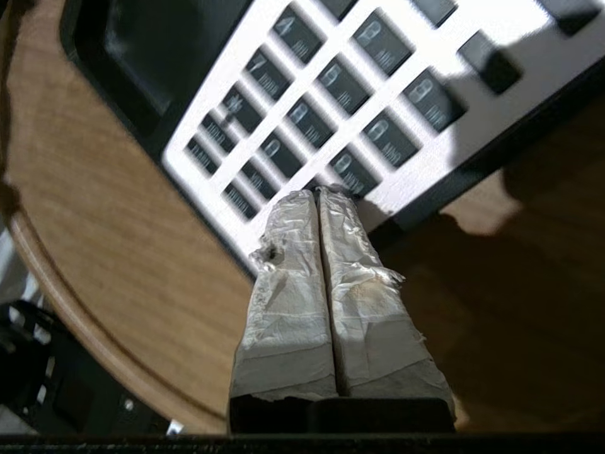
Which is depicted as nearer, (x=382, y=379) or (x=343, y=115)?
(x=382, y=379)

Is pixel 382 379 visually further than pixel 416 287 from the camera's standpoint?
No

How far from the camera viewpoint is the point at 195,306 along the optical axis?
8.27 inches

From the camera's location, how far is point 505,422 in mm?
159

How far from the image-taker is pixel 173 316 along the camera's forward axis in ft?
0.72

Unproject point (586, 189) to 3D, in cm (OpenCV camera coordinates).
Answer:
(8.8, -1.2, 13.0)

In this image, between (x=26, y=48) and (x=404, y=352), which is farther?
(x=26, y=48)

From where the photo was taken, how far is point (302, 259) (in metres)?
0.10

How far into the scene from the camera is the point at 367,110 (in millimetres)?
105

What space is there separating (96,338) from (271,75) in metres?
0.21

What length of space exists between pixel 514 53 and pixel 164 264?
0.591 feet

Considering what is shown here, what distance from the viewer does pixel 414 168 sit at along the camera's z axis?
0.11 metres

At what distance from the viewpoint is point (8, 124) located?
0.23 m

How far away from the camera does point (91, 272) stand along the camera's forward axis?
0.780 ft

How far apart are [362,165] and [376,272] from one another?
0.108 ft

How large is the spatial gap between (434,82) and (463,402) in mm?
129

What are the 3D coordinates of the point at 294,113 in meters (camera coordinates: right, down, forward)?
(-0.003, -0.032, 0.116)

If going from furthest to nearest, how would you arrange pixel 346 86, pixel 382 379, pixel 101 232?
pixel 101 232
pixel 346 86
pixel 382 379

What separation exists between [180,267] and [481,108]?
0.527 ft

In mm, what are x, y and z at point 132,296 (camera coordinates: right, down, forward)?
(-99, 40, 228)

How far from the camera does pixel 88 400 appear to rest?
46.7 cm

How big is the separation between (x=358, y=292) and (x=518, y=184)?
8.0 cm

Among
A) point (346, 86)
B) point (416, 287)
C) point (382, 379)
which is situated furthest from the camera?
point (416, 287)
